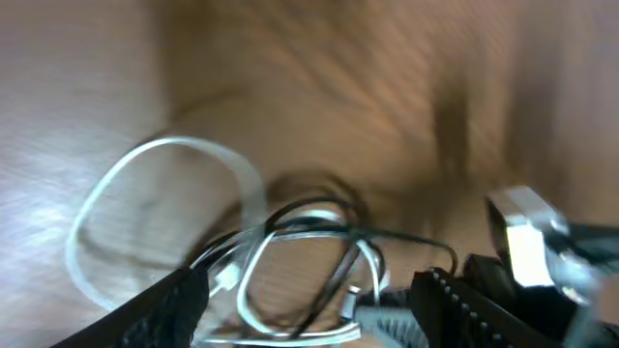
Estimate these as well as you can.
Operator: Can you measure the surface at (597, 200) to the surface at (188, 78)?
A: 36.2cm
B: 53.2cm
Robot: B
Operator: At what distance from the camera does the surface at (597, 200) appear?
A: 42.6cm
B: 19.6cm
Robot: A
Operator: Could you check which is nearer to the camera, the surface at (112, 180) or the surface at (350, 88)?
A: the surface at (112, 180)
B: the surface at (350, 88)
Robot: A
